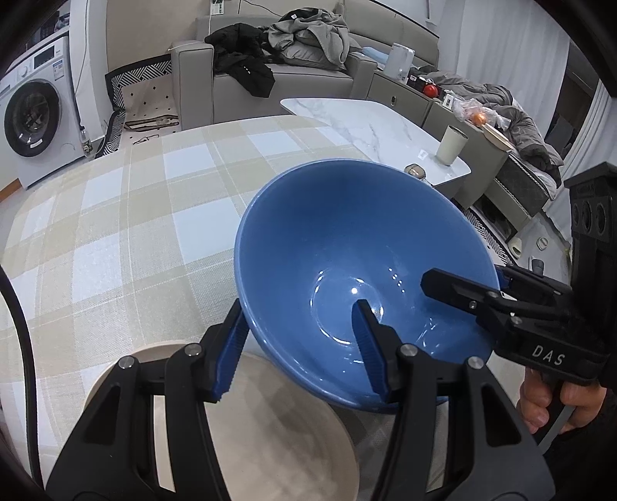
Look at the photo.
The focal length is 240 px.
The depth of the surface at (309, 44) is 159.7 centimeters.
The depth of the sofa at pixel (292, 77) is 158.0 centimeters.
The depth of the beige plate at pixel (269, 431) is 16.1 centimeters.
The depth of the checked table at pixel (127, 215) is 28.9 centimeters.
